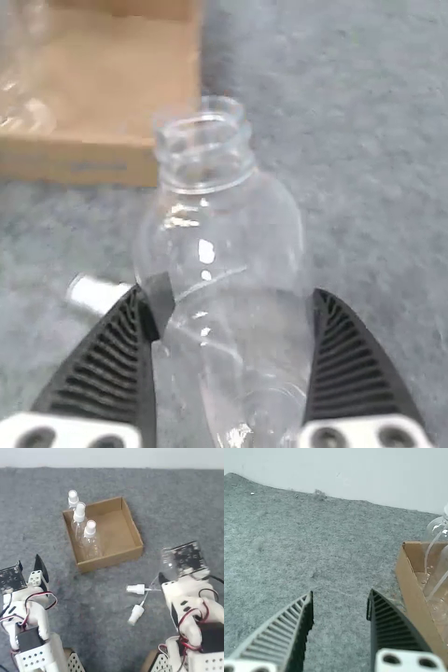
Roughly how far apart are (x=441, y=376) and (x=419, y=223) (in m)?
0.110

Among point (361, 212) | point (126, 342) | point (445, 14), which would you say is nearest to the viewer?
point (126, 342)

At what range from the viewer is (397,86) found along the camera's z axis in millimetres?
369

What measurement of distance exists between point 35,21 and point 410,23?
341mm

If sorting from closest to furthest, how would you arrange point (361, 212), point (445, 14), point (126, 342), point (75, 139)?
1. point (126, 342)
2. point (75, 139)
3. point (361, 212)
4. point (445, 14)

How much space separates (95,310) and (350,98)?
263mm

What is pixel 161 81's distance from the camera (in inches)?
13.23

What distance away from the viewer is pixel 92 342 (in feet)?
0.342

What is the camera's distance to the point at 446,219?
313mm

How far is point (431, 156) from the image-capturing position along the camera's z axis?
33.9 cm

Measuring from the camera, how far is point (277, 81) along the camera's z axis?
1.161 ft

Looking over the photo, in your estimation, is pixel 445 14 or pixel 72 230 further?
pixel 445 14

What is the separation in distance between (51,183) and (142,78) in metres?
0.111

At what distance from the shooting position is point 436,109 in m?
0.363

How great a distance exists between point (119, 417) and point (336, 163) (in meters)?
0.275

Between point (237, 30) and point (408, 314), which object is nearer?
point (408, 314)

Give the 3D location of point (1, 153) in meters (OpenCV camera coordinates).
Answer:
(-0.127, -0.040, 0.251)

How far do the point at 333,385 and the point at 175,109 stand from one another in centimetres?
27.2

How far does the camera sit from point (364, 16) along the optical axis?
0.405 metres

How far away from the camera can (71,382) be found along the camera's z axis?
0.092 metres

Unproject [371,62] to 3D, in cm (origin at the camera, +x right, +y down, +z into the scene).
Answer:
(13.6, -14.9, 37.9)

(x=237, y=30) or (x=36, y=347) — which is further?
(x=237, y=30)

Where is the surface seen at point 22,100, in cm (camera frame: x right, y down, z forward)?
(-14.2, -8.7, 31.2)
